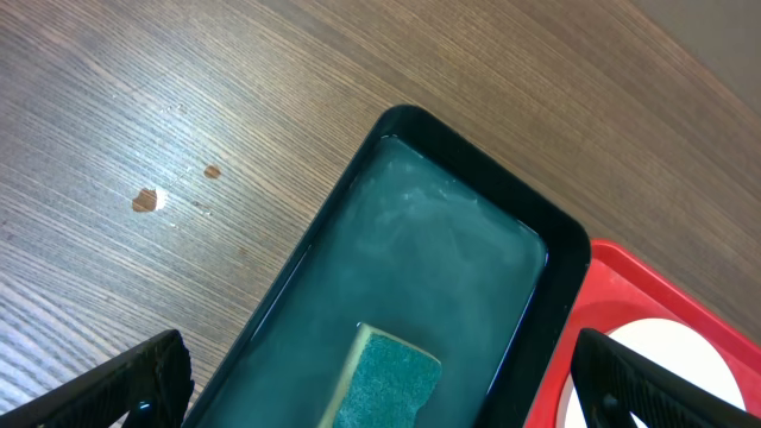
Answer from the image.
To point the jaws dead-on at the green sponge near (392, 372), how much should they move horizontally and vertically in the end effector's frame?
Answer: Right 0.008 meters, down 0.122 meters.
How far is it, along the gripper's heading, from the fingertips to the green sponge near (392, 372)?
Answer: 0.102 meters.
